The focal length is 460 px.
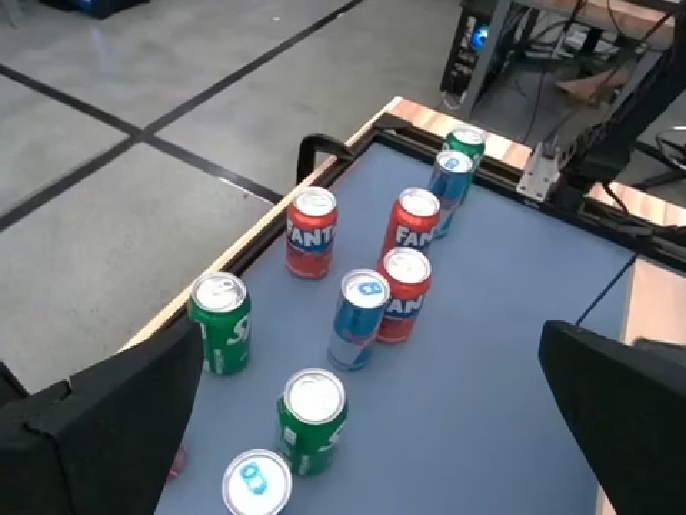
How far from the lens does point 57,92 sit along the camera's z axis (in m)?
2.307

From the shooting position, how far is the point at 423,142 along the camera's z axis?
2.982 feet

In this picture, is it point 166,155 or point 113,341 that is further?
point 166,155

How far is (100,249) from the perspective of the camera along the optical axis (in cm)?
168.8

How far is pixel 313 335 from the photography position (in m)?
0.605

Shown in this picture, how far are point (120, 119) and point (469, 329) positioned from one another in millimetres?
2166

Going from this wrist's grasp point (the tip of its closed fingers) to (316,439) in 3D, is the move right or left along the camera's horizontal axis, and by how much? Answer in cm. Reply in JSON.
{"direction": "left", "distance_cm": 3.2}

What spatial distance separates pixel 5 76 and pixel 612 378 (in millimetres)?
3062

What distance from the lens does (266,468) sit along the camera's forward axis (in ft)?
1.194

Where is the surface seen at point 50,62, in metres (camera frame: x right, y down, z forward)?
(-1.612, -1.074, 2.483)

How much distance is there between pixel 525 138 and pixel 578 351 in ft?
7.994

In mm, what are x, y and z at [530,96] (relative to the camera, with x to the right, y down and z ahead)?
(1035, -888, 2577)

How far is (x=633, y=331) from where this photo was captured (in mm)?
475

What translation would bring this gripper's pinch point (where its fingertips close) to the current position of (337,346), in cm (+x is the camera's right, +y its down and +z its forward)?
(-1.4, 8.6, 43.8)

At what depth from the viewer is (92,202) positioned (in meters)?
1.838

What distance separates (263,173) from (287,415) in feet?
5.812

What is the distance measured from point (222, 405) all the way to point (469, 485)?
289 millimetres

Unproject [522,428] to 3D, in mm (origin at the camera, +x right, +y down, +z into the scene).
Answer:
(215, 206, 558)

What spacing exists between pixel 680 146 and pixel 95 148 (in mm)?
2934

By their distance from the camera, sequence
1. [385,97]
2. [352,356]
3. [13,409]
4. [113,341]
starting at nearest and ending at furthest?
[13,409]
[352,356]
[113,341]
[385,97]

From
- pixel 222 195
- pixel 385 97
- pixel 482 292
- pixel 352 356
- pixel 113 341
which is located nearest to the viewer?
pixel 352 356

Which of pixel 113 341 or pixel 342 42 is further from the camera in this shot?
pixel 342 42

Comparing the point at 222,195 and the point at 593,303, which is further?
the point at 222,195

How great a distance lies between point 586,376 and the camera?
0.091 m

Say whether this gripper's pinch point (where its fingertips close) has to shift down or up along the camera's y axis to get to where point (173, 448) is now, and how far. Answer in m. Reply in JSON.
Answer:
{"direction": "down", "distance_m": 0.018}

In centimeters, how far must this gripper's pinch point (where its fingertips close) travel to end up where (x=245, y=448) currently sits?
44.7

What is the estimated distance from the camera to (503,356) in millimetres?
624
